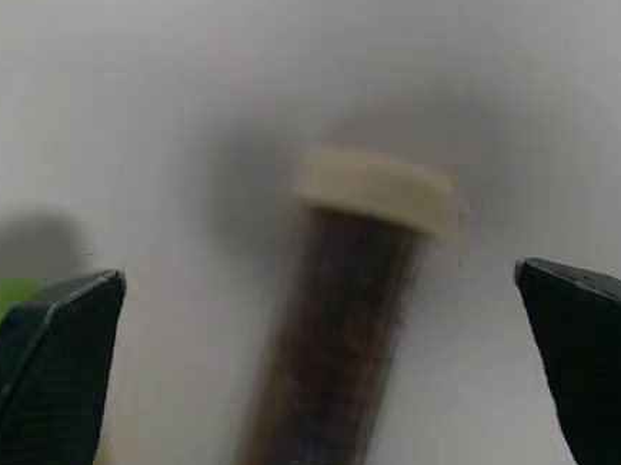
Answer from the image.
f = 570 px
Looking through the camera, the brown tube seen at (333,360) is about 118 mm away.
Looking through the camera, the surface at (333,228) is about 118 mm away.
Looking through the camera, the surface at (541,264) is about 97 mm away.
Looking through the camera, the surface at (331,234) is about 118 mm away.
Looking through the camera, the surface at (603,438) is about 78 mm away.
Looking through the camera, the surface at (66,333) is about 73 mm away.
